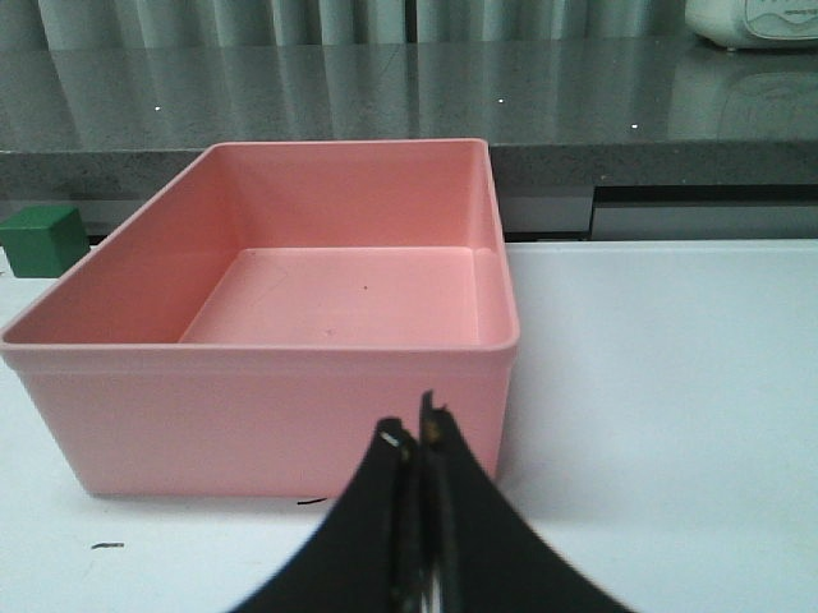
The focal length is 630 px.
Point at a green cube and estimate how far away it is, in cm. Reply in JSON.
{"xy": [44, 239], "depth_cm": 54.5}
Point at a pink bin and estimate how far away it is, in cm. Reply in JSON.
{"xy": [279, 305], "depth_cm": 49.8}
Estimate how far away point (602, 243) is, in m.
0.59
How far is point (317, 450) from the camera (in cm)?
30.5
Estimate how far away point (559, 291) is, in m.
0.51
